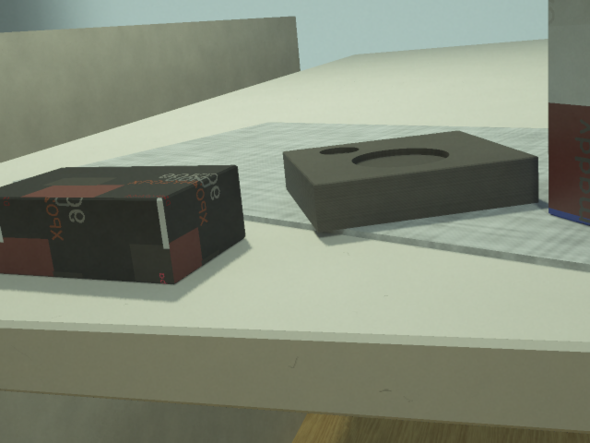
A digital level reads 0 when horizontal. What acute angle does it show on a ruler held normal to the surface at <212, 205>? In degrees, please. 0
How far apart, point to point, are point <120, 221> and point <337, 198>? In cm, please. 9
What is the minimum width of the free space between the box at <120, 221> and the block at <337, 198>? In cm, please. 3
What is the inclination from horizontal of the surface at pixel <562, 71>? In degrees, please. 90
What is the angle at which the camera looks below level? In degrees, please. 15
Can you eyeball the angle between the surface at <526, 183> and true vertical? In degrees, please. 0
